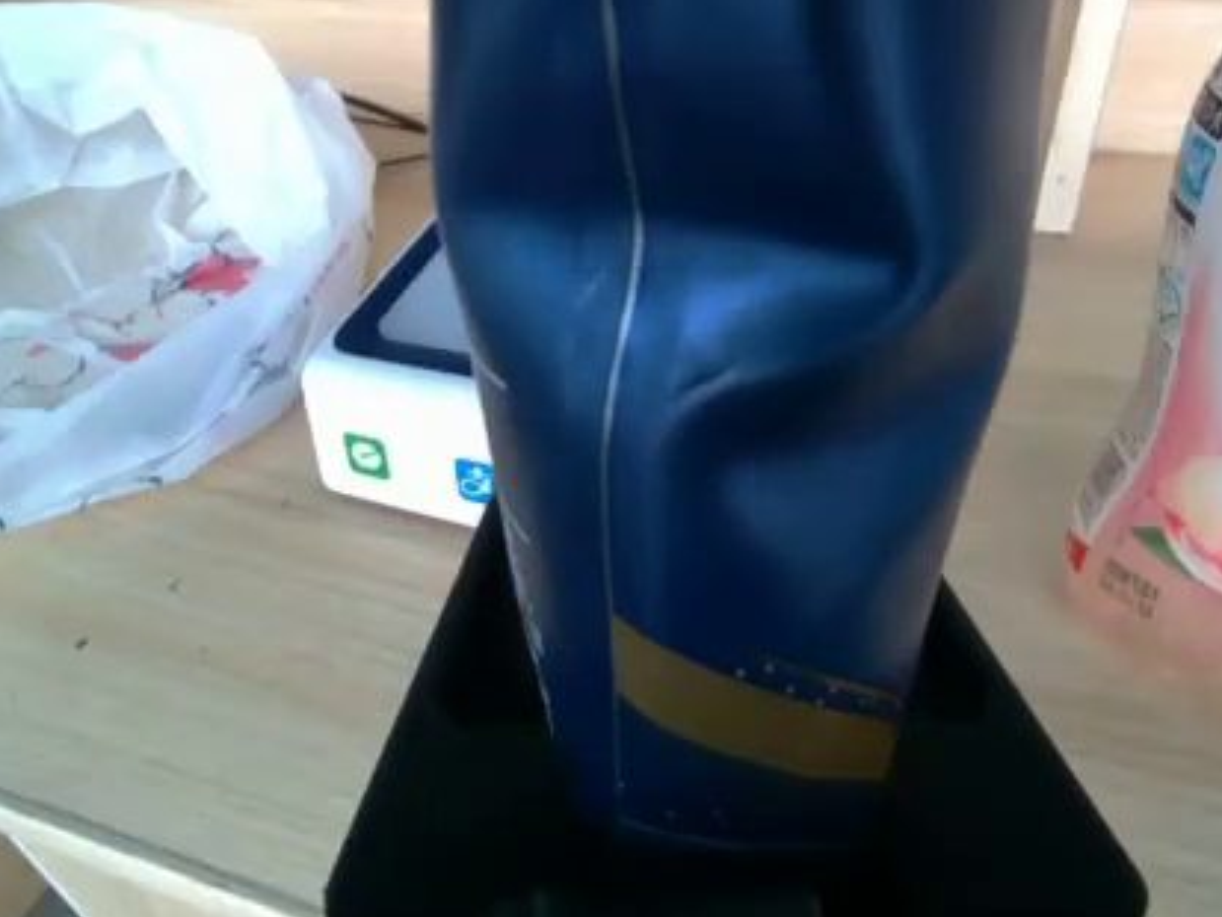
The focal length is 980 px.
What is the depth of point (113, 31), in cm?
49.6
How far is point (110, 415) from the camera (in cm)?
37.8
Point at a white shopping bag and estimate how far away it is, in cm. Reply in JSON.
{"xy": [22, 232], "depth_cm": 55.1}
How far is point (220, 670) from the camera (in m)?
0.317
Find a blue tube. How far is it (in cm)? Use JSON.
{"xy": [744, 350], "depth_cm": 5.0}
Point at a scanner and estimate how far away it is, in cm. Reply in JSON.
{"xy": [406, 406], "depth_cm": 31.9}
